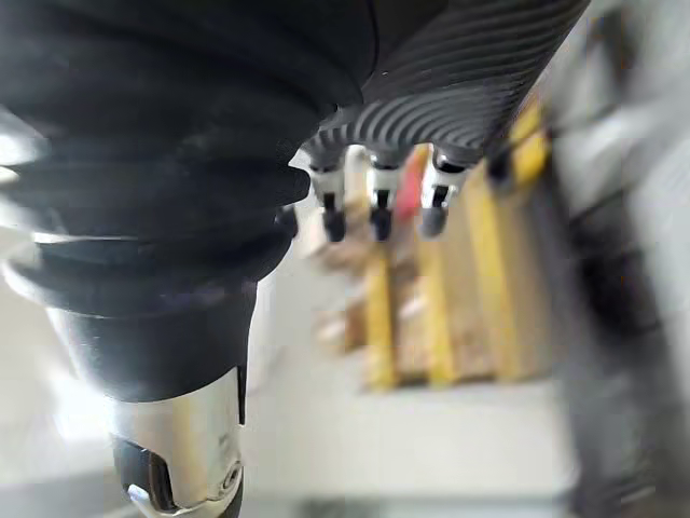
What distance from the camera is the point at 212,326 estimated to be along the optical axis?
0.278ft

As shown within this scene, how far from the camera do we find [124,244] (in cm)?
6.4

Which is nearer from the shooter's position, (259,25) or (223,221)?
(259,25)

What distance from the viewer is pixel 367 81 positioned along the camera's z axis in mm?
68

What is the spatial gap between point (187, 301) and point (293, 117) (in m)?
0.046

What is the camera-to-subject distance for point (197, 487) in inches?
6.01

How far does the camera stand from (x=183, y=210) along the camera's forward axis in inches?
2.52

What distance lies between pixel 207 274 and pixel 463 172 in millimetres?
143

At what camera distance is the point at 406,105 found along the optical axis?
0.101 meters

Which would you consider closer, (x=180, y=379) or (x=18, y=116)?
(x=18, y=116)

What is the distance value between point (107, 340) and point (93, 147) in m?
0.046

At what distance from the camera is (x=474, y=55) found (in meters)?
0.065

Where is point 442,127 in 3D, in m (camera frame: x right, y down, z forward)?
(0.038, -0.052, 0.116)

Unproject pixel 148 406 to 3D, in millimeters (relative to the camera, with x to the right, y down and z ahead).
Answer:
(-54, 38, 93)

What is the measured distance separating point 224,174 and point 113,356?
0.053m

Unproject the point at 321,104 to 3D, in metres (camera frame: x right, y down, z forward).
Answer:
(-0.003, -0.035, 0.068)

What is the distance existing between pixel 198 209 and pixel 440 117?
8.4 cm

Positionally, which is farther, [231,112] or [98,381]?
[98,381]

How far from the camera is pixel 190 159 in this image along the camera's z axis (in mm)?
63

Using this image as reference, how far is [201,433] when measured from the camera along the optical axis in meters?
0.108
